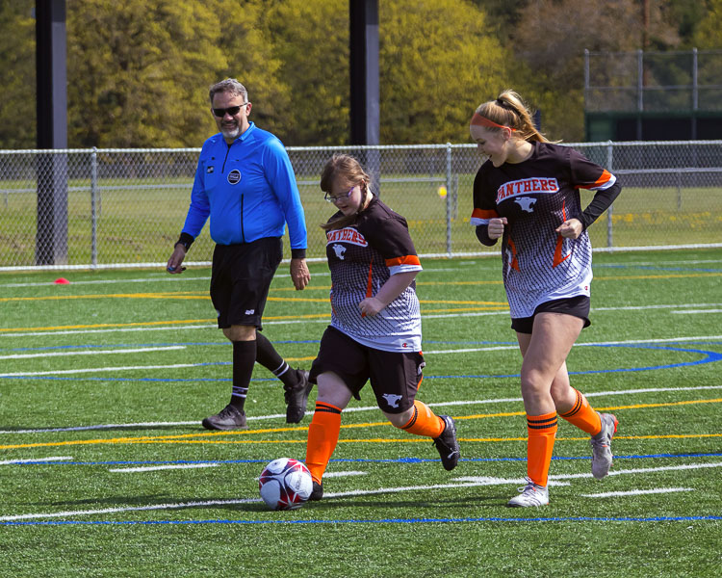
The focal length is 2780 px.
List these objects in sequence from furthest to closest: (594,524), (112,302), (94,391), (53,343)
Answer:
(112,302) > (53,343) > (94,391) > (594,524)

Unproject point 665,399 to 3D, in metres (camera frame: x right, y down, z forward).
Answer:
(2.05, 0.74, 18.67)

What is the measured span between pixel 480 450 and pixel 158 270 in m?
26.4

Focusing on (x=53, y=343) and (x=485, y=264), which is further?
(x=485, y=264)

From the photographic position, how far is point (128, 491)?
13.2m

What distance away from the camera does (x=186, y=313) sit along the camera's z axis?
30.0m

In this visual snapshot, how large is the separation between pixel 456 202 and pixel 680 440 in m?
37.8

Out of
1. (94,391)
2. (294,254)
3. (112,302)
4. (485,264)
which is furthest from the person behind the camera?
(485,264)

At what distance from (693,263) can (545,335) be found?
2980 centimetres

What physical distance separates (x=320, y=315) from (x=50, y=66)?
12.8 meters

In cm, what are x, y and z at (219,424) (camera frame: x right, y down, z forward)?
(-85, 81, 1672)

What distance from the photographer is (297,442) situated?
622 inches

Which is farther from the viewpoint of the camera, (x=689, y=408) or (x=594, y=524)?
(x=689, y=408)

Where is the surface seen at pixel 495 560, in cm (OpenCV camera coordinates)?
(50, 101, 1034)

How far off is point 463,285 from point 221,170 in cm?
1864

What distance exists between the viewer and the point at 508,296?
43.2 ft

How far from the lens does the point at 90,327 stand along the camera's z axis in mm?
27484

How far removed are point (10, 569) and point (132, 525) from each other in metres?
1.55

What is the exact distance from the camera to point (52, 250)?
4081 centimetres

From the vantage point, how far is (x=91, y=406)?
18.6 m

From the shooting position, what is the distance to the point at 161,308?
30.9m

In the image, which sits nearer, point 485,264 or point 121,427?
point 121,427

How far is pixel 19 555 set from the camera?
10617 mm
